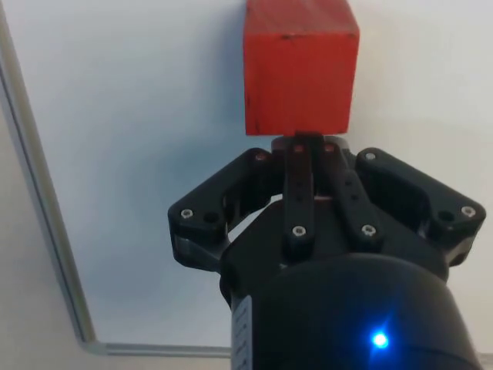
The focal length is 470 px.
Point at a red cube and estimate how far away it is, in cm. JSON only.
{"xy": [300, 66], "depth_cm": 17.8}
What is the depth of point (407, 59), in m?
0.256
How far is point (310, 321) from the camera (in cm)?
10.5
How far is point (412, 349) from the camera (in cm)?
9.8
